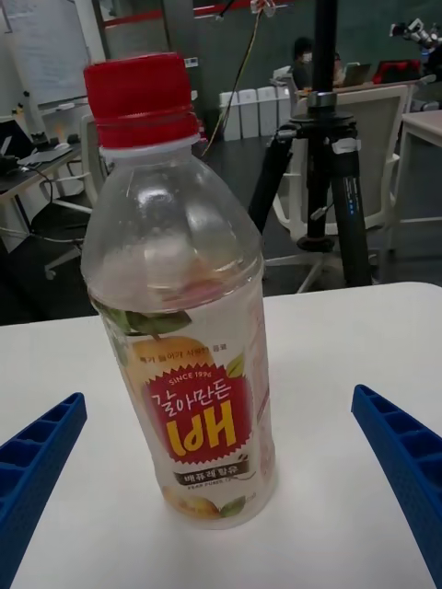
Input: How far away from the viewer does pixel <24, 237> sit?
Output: Approximately 2943 mm.
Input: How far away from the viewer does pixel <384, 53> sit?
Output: Approximately 4678 mm.
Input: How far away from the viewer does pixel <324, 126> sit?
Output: Approximately 512 mm.
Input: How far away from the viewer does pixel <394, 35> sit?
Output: Approximately 4277 mm.
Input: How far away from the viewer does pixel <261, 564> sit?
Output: Approximately 171 mm.
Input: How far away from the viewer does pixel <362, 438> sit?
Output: Approximately 221 mm.
